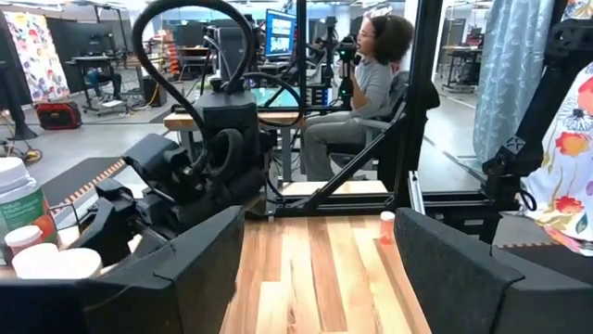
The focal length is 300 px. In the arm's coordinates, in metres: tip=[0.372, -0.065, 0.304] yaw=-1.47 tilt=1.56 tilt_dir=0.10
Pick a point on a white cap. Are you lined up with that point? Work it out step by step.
White cap: pixel (19, 171)
Where the gripper would land, going straight down: below the image
Gap right in the image ≈ -0.327 m
Gap up in the image ≈ 0.215 m
Image right, in the arm's axes = (cos(yaw), sin(yaw)) = (cos(-1.47), sin(-1.47)) = (0.101, -0.995)
Image up, in the arm's axes = (-sin(yaw), cos(yaw)) = (0.995, 0.101)
Move = gap right * image right + gap up * image up = -0.327 * (0.101, -0.995) + 0.215 * (0.995, 0.101) = (0.181, 0.347) m
Goal = tip + move = (0.372, -0.065) + (0.181, 0.347) = (0.553, 0.282) m
Distance to move = sqrt(0.181^2 + 0.347^2) = 0.391 m
Lined up (within 0.02 m)? 0.391 >= 0.02, so no
